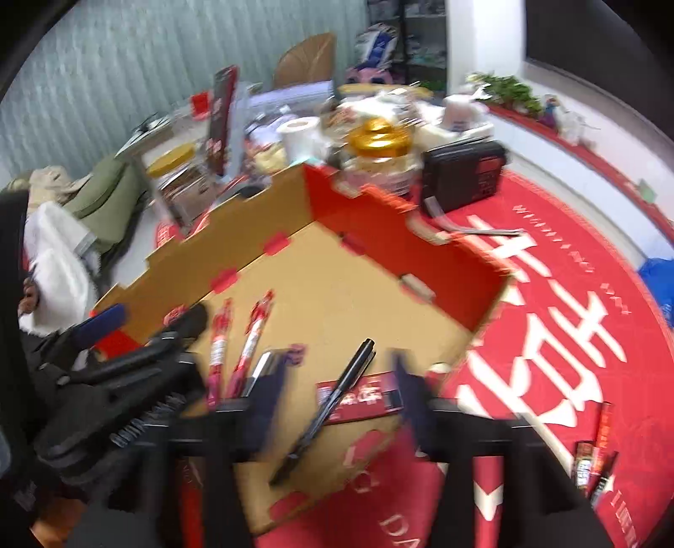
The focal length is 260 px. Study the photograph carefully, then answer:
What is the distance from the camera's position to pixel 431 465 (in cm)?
15.5

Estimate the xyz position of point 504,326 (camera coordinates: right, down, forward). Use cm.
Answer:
(16.2, 3.8, 21.6)

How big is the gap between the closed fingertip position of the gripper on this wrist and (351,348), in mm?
96

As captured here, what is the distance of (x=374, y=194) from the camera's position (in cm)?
21.3

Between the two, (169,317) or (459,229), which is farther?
(459,229)

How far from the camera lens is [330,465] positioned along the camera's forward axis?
6.49 inches

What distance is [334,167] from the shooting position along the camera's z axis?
1.211 feet

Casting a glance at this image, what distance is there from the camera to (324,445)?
0.175 metres

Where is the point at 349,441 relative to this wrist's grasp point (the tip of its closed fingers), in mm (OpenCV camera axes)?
(7, 82, 46)

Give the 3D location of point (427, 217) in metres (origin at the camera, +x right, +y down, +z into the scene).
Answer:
(0.114, -0.092, 0.317)

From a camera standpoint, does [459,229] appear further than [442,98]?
No

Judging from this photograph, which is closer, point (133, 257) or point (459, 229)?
point (459, 229)

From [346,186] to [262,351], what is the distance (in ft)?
0.575

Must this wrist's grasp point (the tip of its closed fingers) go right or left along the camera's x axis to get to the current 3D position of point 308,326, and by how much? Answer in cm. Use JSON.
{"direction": "left", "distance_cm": 3.0}

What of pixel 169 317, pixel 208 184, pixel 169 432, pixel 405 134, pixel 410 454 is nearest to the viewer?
pixel 169 432

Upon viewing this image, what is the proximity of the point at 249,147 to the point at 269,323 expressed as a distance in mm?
344

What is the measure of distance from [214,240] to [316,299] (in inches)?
4.97

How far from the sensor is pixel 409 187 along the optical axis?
0.324 m

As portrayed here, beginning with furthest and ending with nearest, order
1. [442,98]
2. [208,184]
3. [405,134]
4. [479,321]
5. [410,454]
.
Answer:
[442,98]
[208,184]
[405,134]
[479,321]
[410,454]

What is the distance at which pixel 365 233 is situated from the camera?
25.7 cm

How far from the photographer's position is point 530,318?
21.5 cm

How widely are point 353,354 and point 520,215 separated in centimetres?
32.2

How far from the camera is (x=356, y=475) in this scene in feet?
0.521

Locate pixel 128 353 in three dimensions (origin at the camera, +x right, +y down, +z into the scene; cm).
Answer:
(-9.8, 3.0, 8.9)

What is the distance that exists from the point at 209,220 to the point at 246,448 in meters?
0.231

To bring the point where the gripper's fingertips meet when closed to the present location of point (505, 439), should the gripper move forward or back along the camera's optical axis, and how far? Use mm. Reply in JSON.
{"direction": "back", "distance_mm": 68}

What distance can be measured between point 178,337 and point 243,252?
0.626 feet
